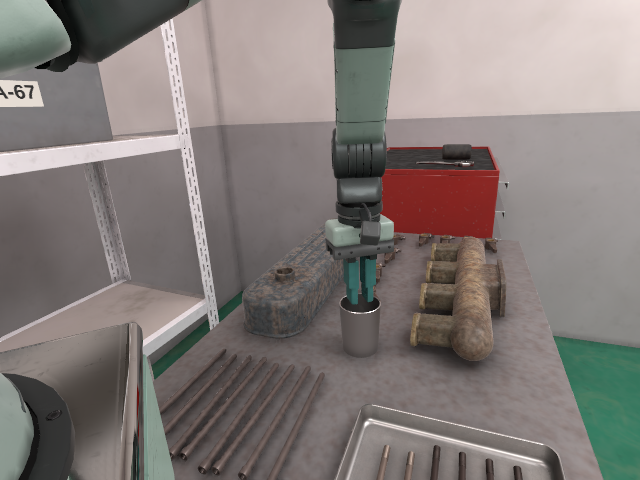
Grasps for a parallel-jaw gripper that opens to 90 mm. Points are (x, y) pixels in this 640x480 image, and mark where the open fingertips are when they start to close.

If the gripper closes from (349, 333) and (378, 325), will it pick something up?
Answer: No

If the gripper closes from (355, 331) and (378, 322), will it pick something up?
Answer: No

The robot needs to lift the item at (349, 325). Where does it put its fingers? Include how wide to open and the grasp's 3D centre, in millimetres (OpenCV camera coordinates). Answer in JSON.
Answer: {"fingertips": [[336, 325], [384, 325]], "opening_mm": 77, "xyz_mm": [66, 138, 605]}

